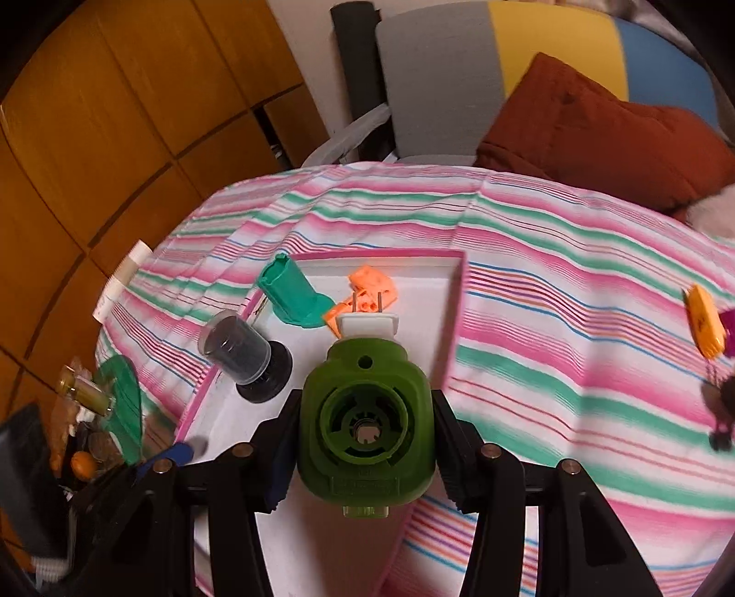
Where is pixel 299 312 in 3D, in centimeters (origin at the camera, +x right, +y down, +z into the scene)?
(-5.7, -0.7, 23.8)

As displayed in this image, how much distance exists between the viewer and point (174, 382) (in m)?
0.26

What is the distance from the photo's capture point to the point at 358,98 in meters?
0.80

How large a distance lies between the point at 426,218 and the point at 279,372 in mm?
207

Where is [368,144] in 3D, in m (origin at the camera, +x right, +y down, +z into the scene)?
(0.011, -0.655, 0.902)

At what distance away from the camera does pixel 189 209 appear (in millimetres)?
729

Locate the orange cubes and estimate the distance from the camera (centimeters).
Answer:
[372, 290], 21.5 centimeters

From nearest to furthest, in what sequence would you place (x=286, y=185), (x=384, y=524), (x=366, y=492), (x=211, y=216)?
(x=366, y=492) < (x=384, y=524) < (x=286, y=185) < (x=211, y=216)

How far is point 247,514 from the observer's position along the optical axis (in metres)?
0.05

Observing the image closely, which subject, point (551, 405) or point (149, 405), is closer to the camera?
point (551, 405)

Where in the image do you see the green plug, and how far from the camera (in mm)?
(365, 423), 91 mm

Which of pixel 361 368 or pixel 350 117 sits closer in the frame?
pixel 361 368

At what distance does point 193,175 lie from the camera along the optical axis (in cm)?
70.2

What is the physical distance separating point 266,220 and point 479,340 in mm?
344

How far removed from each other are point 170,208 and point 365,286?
81.7 cm

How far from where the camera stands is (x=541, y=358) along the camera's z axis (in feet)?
0.53

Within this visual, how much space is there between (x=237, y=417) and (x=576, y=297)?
29.6 centimetres

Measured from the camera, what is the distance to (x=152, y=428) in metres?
0.23

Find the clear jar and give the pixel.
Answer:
(239,352)

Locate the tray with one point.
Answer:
(453, 322)

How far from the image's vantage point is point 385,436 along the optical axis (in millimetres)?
87
